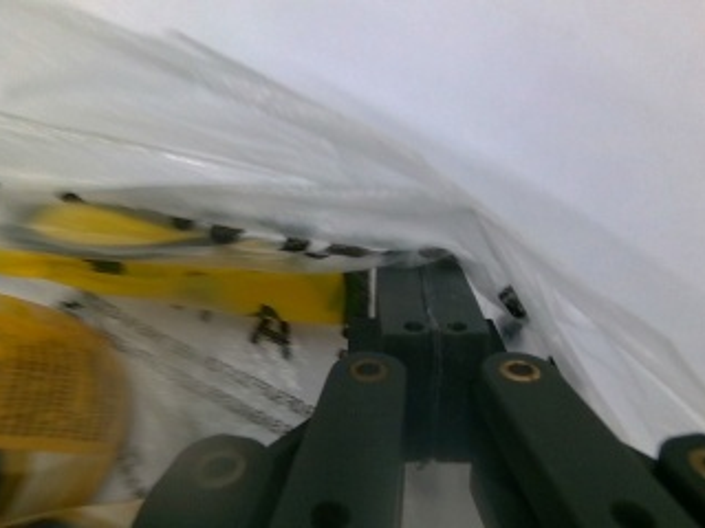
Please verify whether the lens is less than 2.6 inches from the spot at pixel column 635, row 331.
No
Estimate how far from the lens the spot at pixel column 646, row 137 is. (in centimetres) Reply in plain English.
Along the camera's viewing axis, the spot at pixel column 646, row 137 is 13.9 centimetres out.
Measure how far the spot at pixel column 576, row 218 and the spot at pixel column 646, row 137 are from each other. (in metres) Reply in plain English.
The distance from the spot at pixel column 576, row 218 to the spot at pixel column 646, row 137 is 0.035 metres.
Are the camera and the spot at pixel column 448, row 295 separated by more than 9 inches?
No
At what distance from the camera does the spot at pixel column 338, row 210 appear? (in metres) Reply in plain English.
The estimated depth of the spot at pixel column 338, row 210 from the camera is 0.136 metres.
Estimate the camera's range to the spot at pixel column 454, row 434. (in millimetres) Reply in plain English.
The estimated depth of the spot at pixel column 454, row 434 from the camera is 80 millimetres.
